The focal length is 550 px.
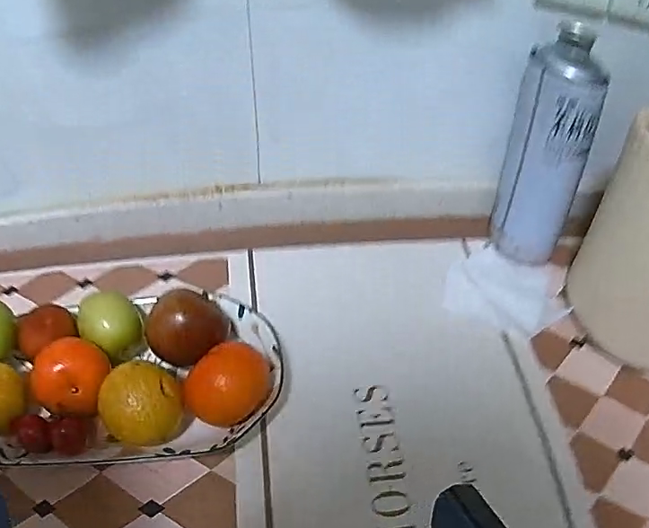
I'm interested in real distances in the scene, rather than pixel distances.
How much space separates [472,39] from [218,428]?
419mm

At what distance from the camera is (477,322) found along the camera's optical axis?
0.510 meters

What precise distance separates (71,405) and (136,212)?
0.805 ft

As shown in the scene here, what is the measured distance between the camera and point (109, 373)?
0.372 meters

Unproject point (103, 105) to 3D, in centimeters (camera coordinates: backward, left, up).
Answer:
(-47.9, 20.0, 15.4)

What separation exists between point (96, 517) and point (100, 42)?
39.6 cm

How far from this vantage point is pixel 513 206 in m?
0.547

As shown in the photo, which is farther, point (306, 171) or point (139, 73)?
point (306, 171)

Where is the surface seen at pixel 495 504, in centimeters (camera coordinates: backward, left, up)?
(-37.6, -13.5, -17.3)

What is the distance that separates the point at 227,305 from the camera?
0.473 m

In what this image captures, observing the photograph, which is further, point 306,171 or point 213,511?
point 306,171

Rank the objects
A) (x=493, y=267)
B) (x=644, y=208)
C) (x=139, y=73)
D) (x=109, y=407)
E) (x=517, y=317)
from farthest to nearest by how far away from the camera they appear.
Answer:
(x=493, y=267), (x=517, y=317), (x=139, y=73), (x=644, y=208), (x=109, y=407)

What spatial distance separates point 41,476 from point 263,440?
0.581 ft

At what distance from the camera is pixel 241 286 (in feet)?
1.735

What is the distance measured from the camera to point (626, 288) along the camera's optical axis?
17.71 inches

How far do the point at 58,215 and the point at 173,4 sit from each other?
25.6 centimetres

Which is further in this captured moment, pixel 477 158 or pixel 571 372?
pixel 477 158

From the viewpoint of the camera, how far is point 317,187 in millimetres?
581

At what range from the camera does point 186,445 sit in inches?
15.00

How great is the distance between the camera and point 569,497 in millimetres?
380

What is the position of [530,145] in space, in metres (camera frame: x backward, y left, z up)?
(-0.498, -0.199, 0.115)

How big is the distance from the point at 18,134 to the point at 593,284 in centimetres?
57.2

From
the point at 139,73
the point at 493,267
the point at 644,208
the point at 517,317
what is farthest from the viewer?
the point at 493,267
